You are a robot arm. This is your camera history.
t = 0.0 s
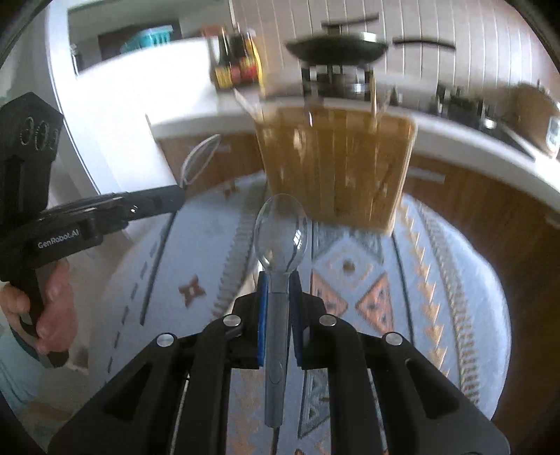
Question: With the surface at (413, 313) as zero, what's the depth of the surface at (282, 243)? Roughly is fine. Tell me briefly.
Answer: Depth difference is -7cm.

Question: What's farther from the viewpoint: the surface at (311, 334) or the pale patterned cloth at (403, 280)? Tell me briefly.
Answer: the pale patterned cloth at (403, 280)

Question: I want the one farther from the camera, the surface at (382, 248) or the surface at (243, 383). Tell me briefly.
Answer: The surface at (382, 248) is further.

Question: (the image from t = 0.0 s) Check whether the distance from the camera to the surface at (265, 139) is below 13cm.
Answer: No.

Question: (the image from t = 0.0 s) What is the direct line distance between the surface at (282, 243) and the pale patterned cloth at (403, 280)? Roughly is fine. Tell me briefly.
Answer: Roughly 18cm.

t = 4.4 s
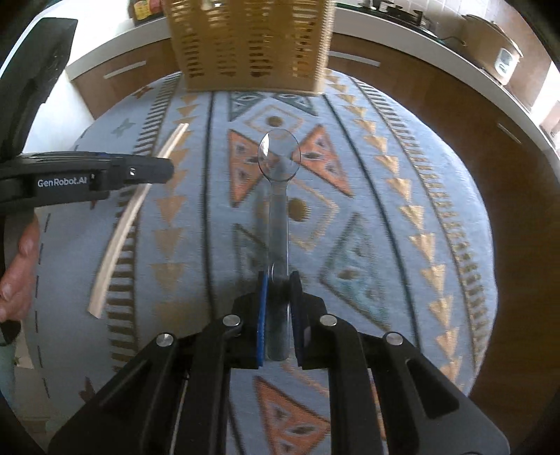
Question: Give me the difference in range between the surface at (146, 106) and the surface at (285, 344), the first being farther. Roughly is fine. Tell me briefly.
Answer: Looks like 11cm.

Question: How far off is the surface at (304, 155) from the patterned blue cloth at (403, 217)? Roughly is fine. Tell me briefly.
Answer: Somewhere around 10cm.

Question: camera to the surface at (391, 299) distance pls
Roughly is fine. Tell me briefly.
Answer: 13cm, roughly.

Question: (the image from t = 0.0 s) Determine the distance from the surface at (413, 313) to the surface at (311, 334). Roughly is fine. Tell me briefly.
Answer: They're about 19cm apart.

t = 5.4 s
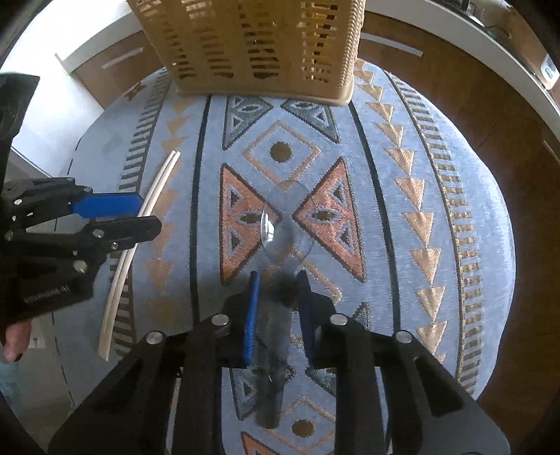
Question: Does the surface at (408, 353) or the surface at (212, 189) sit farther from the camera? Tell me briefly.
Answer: The surface at (212, 189) is deeper.

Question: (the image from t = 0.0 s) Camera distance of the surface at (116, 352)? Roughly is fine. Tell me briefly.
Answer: Around 19cm.

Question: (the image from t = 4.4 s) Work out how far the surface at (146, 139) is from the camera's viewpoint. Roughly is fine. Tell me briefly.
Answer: The camera is 19cm from the surface at (146, 139).

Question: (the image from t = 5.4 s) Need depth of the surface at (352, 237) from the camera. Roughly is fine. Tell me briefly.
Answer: Roughly 13cm from the viewpoint.

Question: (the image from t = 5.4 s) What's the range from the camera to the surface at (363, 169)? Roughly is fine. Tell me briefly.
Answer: Looks like 14cm.

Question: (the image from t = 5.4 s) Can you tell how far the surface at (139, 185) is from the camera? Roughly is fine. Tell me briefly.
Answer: Around 16cm.

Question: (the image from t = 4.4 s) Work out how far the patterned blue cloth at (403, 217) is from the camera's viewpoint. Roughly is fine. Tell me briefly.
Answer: Around 15cm.

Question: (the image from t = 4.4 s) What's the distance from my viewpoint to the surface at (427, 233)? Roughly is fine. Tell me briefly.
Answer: 15cm or so.

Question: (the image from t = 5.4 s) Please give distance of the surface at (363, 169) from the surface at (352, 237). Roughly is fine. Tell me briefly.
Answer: It's about 5cm.

